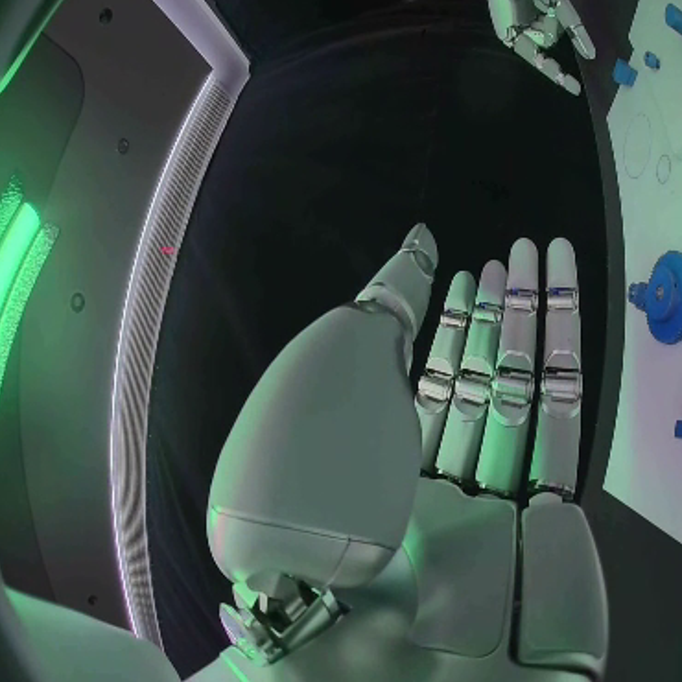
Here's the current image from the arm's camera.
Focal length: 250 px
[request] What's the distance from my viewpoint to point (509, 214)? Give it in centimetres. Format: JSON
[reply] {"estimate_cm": 42.1}
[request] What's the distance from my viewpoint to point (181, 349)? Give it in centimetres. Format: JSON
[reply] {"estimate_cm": 102.3}
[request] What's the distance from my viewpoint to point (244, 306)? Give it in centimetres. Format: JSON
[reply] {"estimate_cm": 81.7}
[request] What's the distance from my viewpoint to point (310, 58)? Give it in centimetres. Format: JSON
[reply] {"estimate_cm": 97.2}
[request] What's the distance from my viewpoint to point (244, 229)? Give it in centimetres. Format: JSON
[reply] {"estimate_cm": 90.2}
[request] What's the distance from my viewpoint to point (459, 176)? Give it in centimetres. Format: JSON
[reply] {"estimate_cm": 49.8}
